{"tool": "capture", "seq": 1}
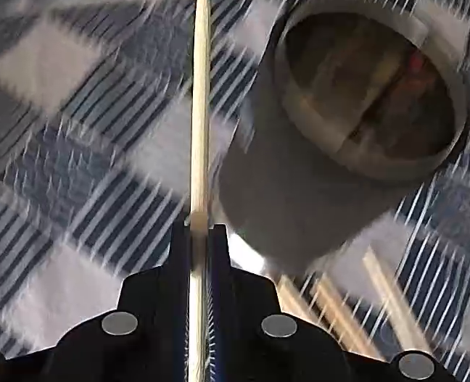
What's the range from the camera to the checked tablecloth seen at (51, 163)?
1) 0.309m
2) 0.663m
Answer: 1
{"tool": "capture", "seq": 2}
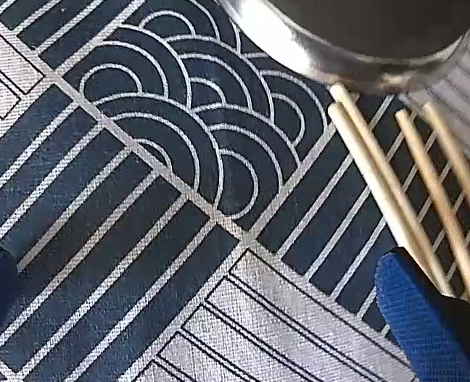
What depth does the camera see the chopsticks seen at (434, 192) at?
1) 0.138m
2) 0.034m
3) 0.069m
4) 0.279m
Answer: 1
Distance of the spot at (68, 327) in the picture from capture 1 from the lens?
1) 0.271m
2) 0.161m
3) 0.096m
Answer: 1
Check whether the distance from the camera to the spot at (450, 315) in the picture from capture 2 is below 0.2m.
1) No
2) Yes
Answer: 2
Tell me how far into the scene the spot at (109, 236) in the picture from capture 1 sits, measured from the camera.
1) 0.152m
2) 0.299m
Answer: 2
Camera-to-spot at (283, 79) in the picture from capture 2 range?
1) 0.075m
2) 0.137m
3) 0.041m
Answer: 2
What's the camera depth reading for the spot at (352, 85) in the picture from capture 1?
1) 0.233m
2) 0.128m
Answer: 1
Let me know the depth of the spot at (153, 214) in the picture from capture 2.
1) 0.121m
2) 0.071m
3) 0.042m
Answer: 1
